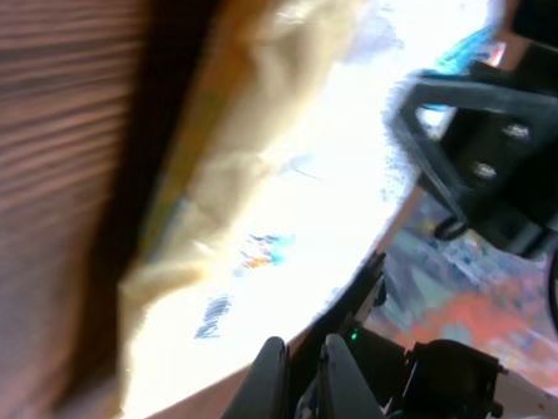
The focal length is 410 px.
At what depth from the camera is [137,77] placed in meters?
0.11

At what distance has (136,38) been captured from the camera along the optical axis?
4.20 inches

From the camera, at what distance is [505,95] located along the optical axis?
155 mm

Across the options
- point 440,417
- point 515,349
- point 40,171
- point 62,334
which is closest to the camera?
point 40,171

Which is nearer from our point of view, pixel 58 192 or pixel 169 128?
pixel 58 192

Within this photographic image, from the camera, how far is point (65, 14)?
0.09 meters

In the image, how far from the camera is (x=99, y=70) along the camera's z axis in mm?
102

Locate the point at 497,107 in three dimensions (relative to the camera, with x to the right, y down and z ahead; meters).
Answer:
(0.086, -0.040, 0.157)

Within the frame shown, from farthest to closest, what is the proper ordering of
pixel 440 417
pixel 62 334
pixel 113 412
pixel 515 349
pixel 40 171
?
1. pixel 515 349
2. pixel 440 417
3. pixel 113 412
4. pixel 62 334
5. pixel 40 171

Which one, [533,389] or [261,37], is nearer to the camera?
[261,37]

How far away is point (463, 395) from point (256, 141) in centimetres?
33.1

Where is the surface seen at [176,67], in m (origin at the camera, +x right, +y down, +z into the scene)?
(-0.030, -0.042, 0.122)

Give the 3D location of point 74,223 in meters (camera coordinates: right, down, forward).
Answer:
(-0.055, 0.004, 0.112)

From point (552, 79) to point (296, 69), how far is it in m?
0.14

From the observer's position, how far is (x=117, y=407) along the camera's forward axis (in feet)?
0.53

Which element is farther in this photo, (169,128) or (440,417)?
(440,417)

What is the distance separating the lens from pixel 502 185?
0.592 ft

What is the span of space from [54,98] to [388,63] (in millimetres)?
93

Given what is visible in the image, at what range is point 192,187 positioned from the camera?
111mm

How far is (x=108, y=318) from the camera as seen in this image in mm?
138

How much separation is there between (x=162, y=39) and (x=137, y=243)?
64 millimetres

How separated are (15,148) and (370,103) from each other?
0.324 feet

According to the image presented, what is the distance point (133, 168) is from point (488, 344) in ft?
3.95
